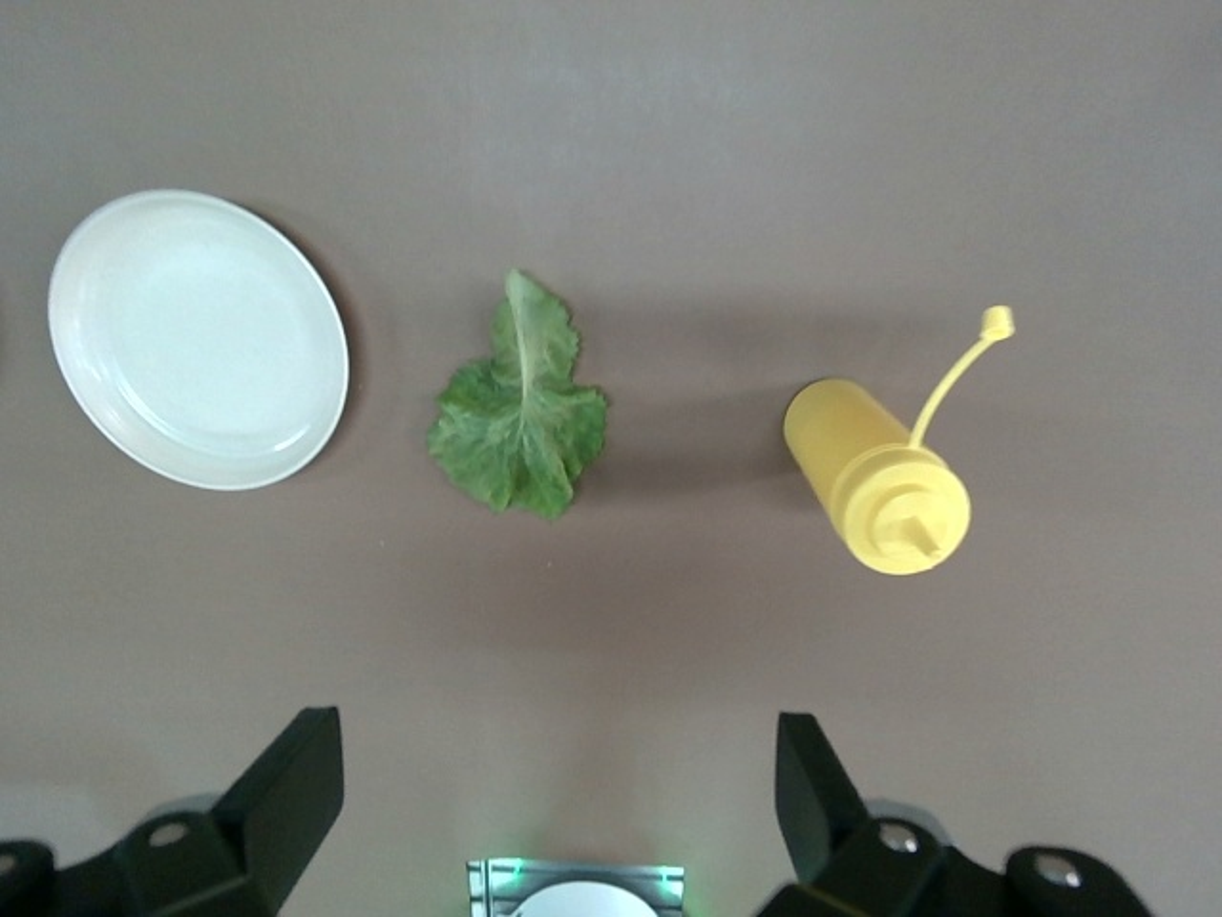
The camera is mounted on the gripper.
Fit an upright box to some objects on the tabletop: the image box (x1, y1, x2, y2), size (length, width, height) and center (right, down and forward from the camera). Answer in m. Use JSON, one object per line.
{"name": "yellow squeeze bottle", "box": [783, 306, 1014, 575], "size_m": [0.108, 0.048, 0.237], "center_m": [0.128, -0.039, 0.387]}
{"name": "white plate", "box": [50, 191, 349, 489], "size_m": [0.195, 0.194, 0.019], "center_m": [-0.279, -0.077, 0.507]}
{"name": "green lettuce leaf", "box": [428, 269, 607, 520], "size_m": [0.150, 0.112, 0.018], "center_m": [-0.056, -0.034, 0.513]}

